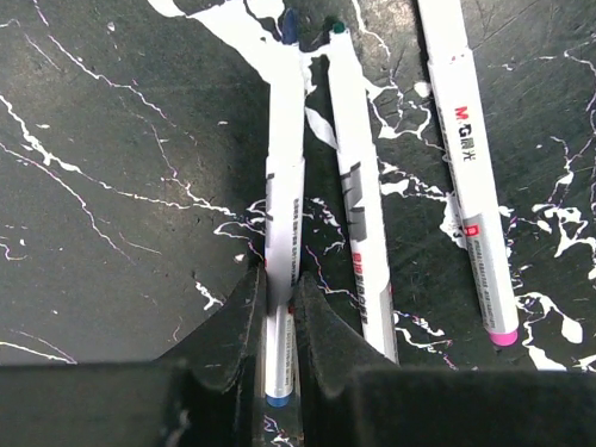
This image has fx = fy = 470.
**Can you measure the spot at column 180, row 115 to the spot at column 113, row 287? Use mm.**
65 mm.

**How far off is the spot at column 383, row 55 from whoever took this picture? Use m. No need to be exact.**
0.11 m.

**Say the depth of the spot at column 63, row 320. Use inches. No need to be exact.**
6 in.

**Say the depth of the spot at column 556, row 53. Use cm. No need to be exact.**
11 cm.

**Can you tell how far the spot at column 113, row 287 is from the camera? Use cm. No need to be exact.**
15 cm.

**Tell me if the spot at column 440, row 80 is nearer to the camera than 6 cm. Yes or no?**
No.

